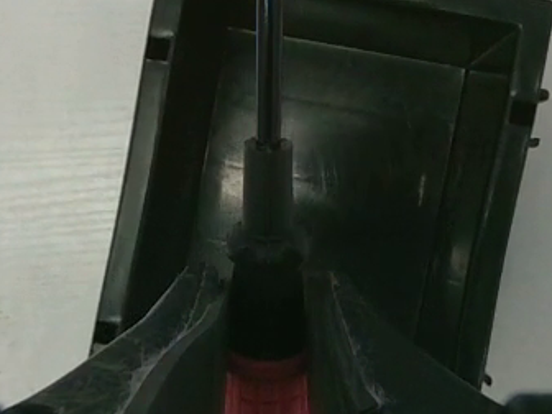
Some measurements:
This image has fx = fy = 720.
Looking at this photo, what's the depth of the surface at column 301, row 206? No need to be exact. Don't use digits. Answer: Twenty-nine centimetres.
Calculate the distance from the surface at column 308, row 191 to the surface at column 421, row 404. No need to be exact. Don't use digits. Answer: Twenty-two centimetres.
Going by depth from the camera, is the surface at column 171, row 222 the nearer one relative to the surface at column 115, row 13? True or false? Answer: True.
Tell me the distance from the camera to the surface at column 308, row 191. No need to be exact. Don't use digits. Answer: Twenty-nine centimetres.
